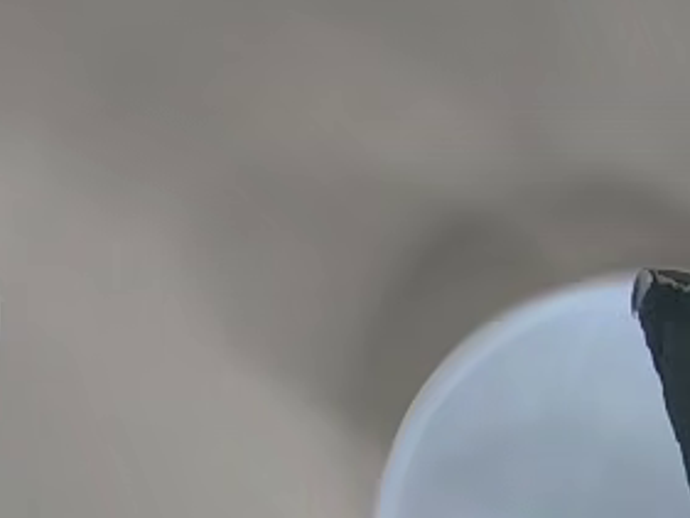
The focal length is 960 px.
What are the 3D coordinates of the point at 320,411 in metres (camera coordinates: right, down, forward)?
(-0.004, 0.020, 0.127)

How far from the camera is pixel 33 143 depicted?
0.409 ft

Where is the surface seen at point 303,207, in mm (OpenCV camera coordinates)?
(-6, -7, 129)

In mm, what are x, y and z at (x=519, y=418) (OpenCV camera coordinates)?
(21, 20, 125)

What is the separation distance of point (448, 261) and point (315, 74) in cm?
3.0

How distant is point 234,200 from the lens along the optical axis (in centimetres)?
12.8

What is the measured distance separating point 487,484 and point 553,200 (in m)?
0.038

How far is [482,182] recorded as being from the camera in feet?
0.425

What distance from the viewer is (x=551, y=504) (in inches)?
4.94

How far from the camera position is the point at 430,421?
0.124 metres

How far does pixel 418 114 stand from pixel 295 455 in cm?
4.8

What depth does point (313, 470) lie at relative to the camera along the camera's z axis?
0.415 feet

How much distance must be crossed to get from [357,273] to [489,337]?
0.062 feet

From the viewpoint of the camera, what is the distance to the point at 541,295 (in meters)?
0.128

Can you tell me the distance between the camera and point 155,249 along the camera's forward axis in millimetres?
127

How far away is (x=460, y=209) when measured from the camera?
0.130 metres
